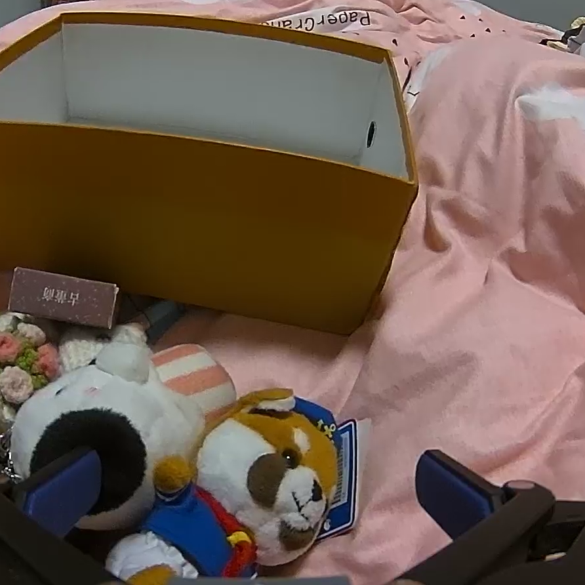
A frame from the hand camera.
1. Suppose the orange cardboard box seen at (201, 161) exactly fills one box and the brown box seen at (37, 292) exactly fills another. Which box holds the brown box seen at (37, 292), the bigger box or the smaller box?
The smaller box
2. If this photo were rotated a quarter turn clockwise, which part would the orange cardboard box seen at (201, 161) end up in, top or bottom?
Top
3. Placing ten identical items end to end, which would make the shorter row: ten of the orange cardboard box seen at (201, 161) or the brown box seen at (37, 292)?
The brown box
4. If a grasp were aimed at the exact centre of this view, on which side of the orange cardboard box seen at (201, 161) would the gripper close, right or left?
Right
